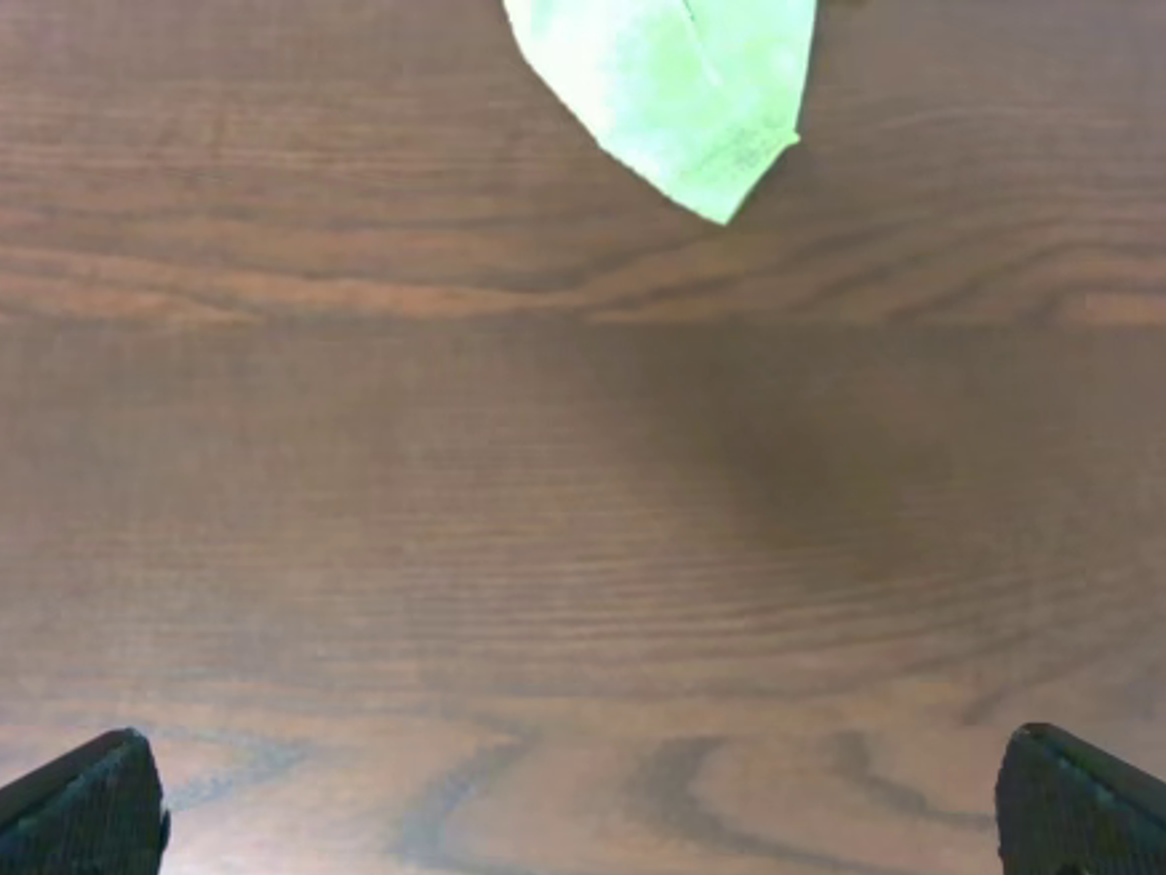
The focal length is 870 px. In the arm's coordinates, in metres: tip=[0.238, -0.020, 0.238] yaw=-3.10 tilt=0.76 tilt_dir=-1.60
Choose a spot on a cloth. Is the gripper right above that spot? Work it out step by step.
Cloth: at (671, 70)
Spot straight below the gripper: (524, 775)
Error right in the image ≈ 0.062 m
Error up in the image ≈ 0.312 m
Image right, in the arm's axes = (cos(yaw), sin(yaw)) = (cos(-3.10), sin(-3.10)) = (-0.999, -0.042)
Image up, in the arm's axes = (-sin(yaw), cos(yaw)) = (0.042, -0.999)
Move = error right × image right + error up × image up = 0.062 × (-0.999, -0.042) + 0.312 × (0.042, -0.999) = (-0.049, -0.314) m
Target = tip + move = (0.238, -0.020) + (-0.049, -0.314) = (0.189, -0.334) m
Distance to move = √((-0.049)² + (-0.314)²) = 0.318 m
Lined up (within 0.02 m)? 0.318 ≥ 0.02, so no
